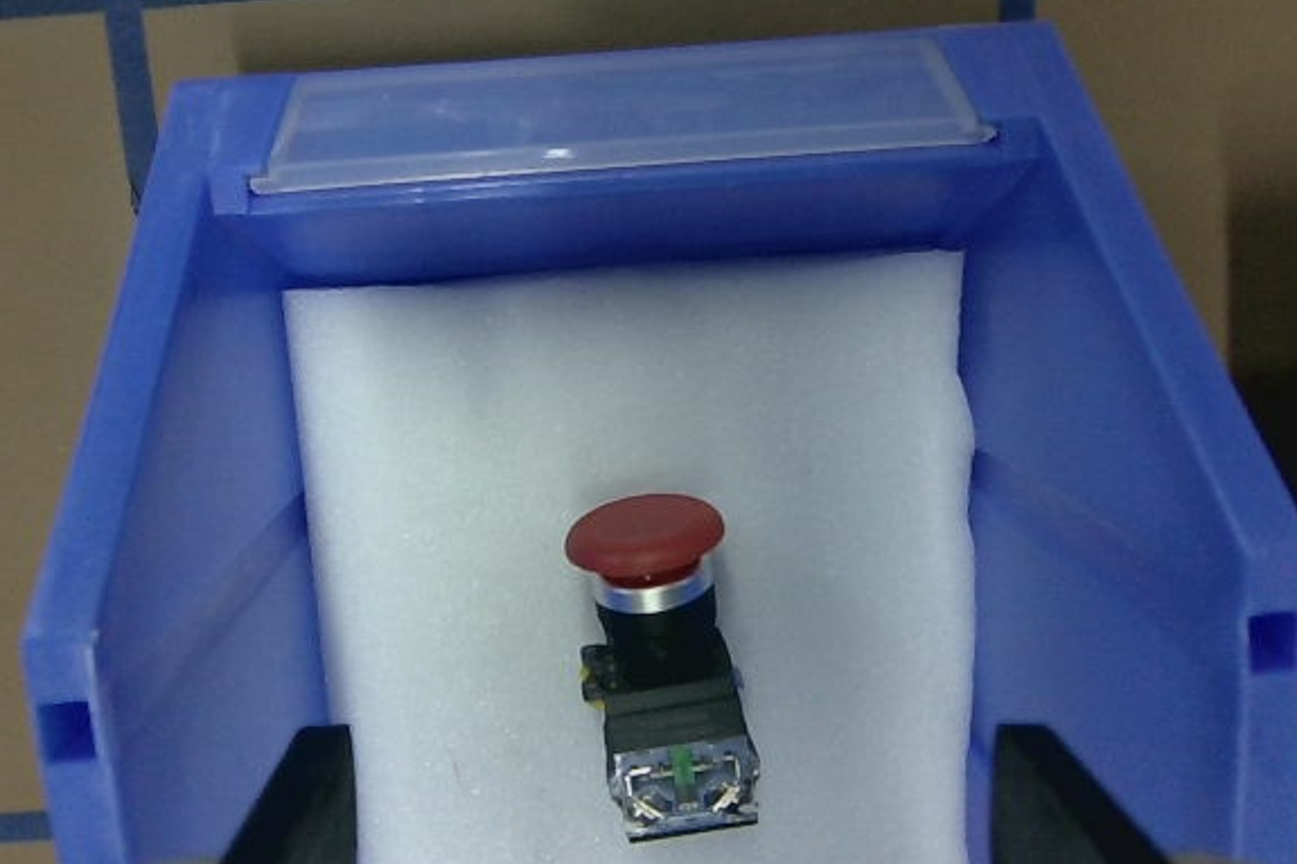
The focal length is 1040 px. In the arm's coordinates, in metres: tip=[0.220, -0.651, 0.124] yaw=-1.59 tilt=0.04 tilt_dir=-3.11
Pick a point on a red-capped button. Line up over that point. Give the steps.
Red-capped button: at (653, 535)
Going straight down, the gripper lands at: (654, 564)
Offset right in the picture ≈ 0.000 m
Offset up in the picture ≈ 0.005 m
Picture right, in the arm's axes = (cos(yaw), sin(yaw)) = (cos(-1.59), sin(-1.59)) = (-0.019, -1.000)
Picture up, in the arm's axes = (-sin(yaw), cos(yaw)) = (1.000, -0.019)
Move = offset right · picture right + offset up · picture up = 0.000 · (-0.019, -1.000) + 0.005 · (1.000, -0.019) = (0.005, 0.000) m
Goal = tip + move = (0.220, -0.651) + (0.005, 0.000) = (0.225, -0.651) m
Length of the move = √(0.005² + 0.000²) = 0.005 m
Lined up to begin with (within 0.02 m)? 0.005 < 0.02, so yes
